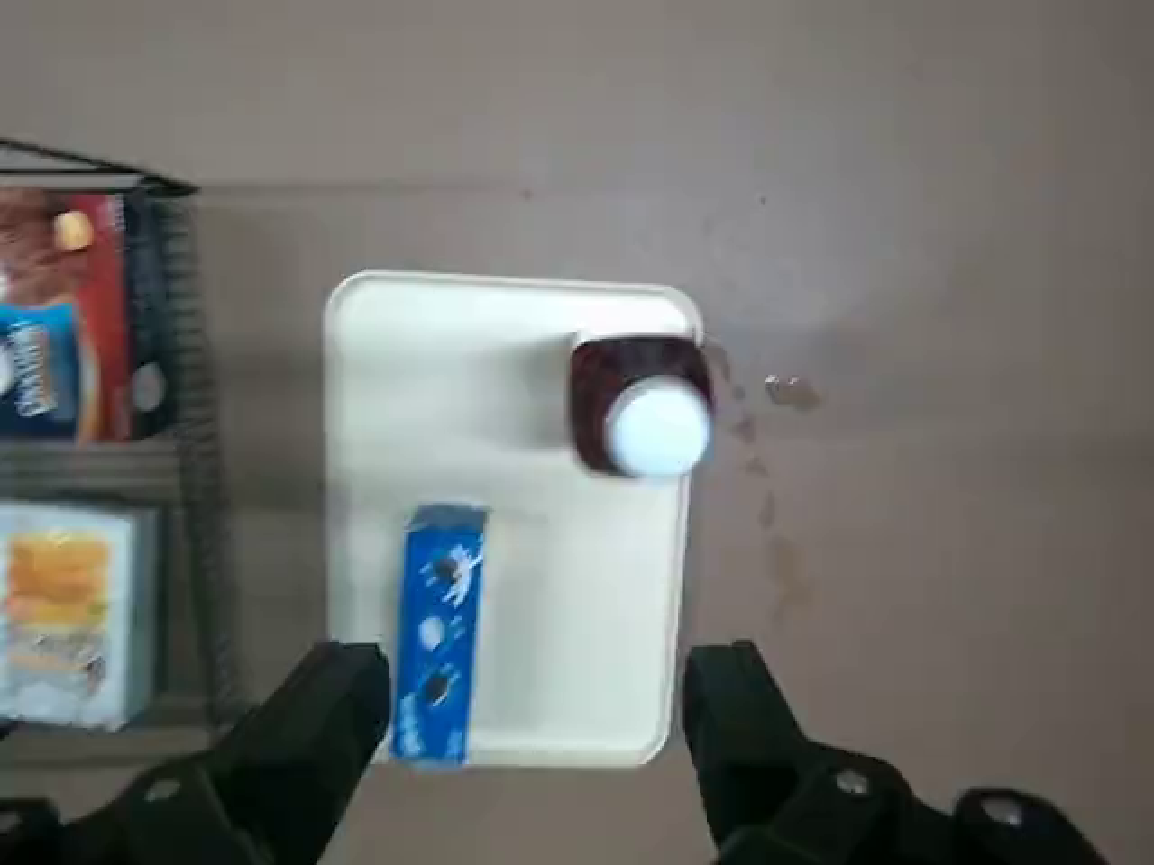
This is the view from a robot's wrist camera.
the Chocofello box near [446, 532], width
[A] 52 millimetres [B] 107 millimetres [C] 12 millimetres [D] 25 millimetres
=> A
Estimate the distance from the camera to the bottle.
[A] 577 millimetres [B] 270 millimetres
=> B
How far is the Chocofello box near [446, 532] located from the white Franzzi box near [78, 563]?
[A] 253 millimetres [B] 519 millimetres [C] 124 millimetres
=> A
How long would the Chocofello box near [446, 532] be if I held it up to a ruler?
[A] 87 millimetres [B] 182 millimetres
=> B
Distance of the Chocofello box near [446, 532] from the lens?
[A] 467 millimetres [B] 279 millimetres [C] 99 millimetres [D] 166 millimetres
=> A
